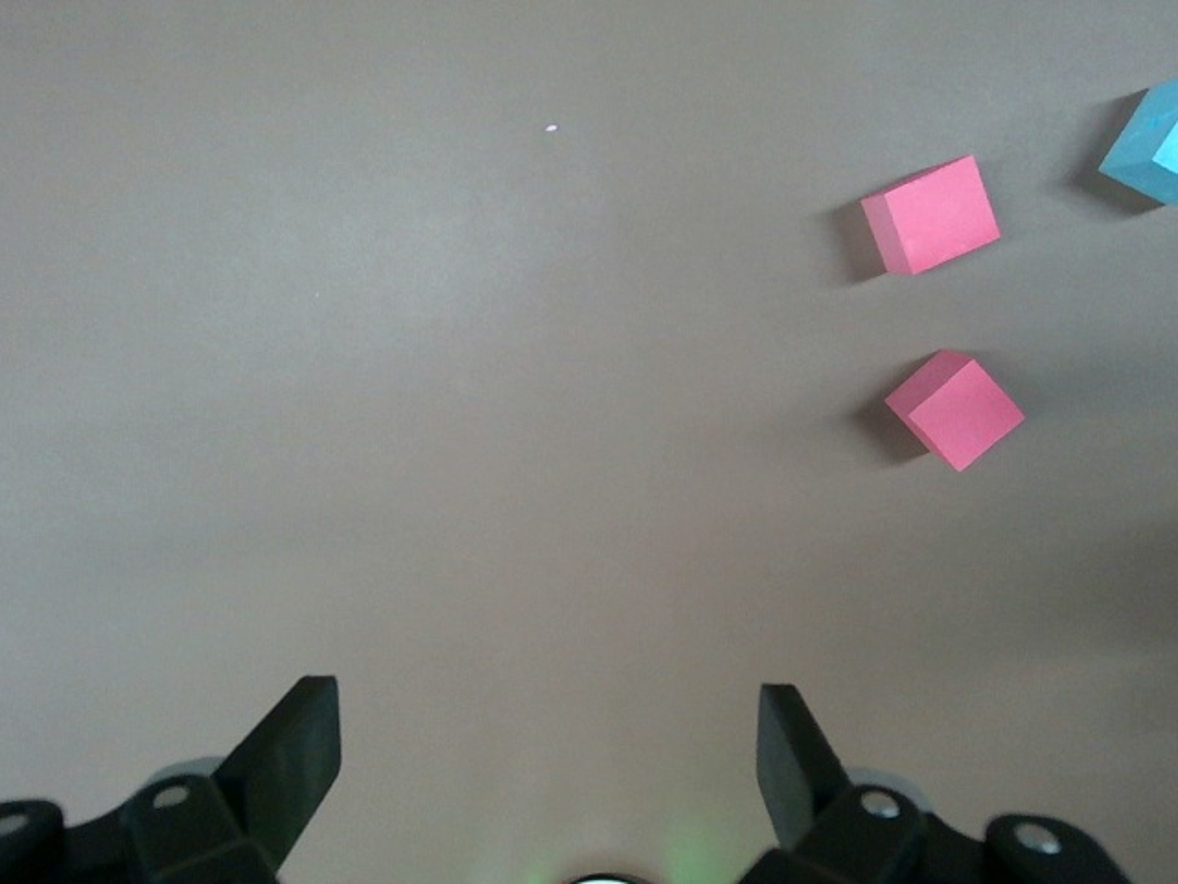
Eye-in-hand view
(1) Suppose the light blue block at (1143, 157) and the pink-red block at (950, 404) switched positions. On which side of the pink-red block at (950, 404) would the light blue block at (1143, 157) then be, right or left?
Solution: left
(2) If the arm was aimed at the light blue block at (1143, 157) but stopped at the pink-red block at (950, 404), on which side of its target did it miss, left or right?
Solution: left
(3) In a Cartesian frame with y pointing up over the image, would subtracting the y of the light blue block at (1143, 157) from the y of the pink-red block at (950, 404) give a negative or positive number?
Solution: negative
